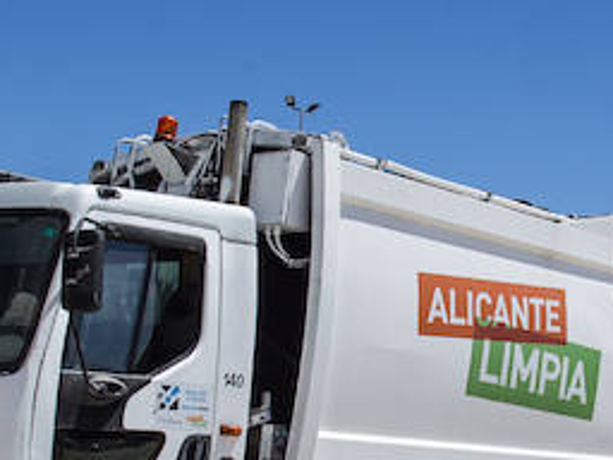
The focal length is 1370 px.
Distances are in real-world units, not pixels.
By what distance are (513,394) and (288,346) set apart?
5.91 feet

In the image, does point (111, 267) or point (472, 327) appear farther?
point (472, 327)

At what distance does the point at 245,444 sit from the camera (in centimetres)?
738

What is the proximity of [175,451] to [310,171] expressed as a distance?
1.78m

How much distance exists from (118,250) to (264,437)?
136cm

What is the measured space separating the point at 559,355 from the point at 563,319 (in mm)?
256

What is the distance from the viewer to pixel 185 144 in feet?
27.1

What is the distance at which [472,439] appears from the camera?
8.45m

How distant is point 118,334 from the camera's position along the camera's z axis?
22.6ft

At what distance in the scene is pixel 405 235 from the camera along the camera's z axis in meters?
8.20

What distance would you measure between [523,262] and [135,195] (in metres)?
3.00

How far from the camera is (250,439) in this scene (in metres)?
7.51

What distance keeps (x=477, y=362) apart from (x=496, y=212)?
101cm

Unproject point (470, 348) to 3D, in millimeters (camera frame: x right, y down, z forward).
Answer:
(1018, 735, 8443)

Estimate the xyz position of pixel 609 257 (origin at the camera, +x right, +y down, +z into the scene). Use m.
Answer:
(2.15, 0.19, 9.58)

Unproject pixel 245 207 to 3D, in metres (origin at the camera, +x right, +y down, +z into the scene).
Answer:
(-0.33, -0.12, 7.70)

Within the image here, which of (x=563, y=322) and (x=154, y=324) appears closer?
(x=154, y=324)

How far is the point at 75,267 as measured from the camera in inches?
257

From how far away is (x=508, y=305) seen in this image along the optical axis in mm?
8756

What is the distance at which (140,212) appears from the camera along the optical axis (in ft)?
23.1
